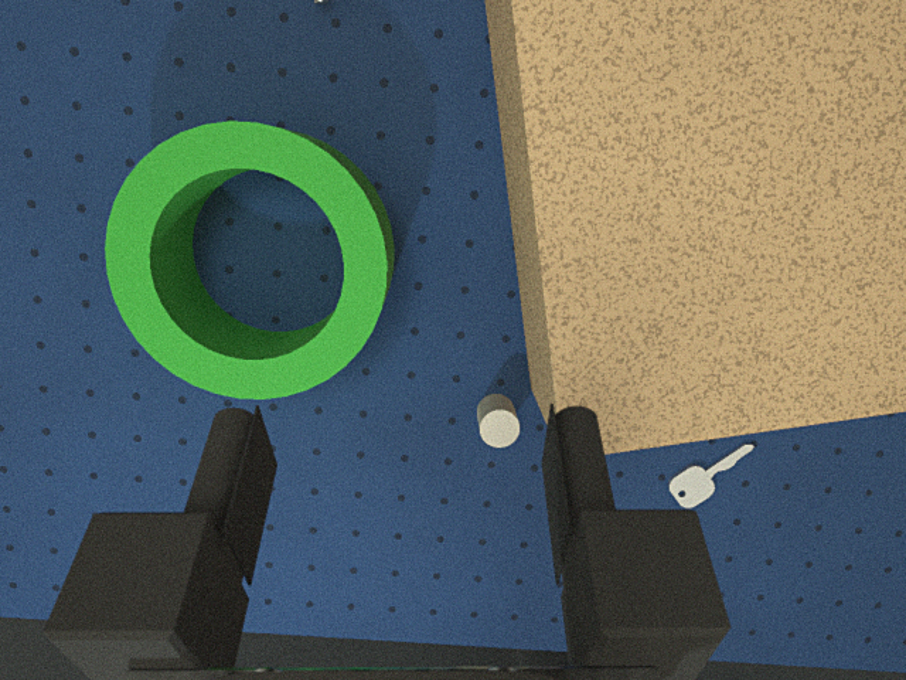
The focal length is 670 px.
Q1. If we only count the gripper's forward direction, how far is the box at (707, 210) from the fingertips? Answer in cm. Answer in a sentence.
A1. Projected onto the approach axis, the distance from the fingertips to the box comes to 10.1 centimeters.

Q2. What lateral correction lines the TCP up with the cap? Answer in cm. Answer in a sentence.
A2. To line the gripper up with the cap, it needs to move 3.1 centimeters right.

Q3. Tell me the sideways offset of the surface at (517, 407) relative to the end effector. Answer in cm. Answer in a sentence.
A3. Measured left/right from the fingertips, the surface at (517, 407) sits 4.3 centimeters right.

Q4. Side offset from my fingertips to the box? Answer in cm. Answer in a sentence.
A4. The left/right gap between the gripper fingers and the box measures 9.6 centimeters right.

Q5. Looking at this frame, should the TCP go left to align with the key?
A5. No.

Q6. Left of the end effector or right of it, where's the roll of tape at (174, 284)? Answer in a sentence.
A6. Relative to the gripper, the roll of tape is on the left.

Q7. If you want to line up with the surface at (804, 275), is it a left or a right move? Answer in a sentence.
A7. With respect to the fingers, the surface at (804, 275) is located on the right.

Q8. The surface at (46, 496) is to the right of the end effector, true?
A8. No.

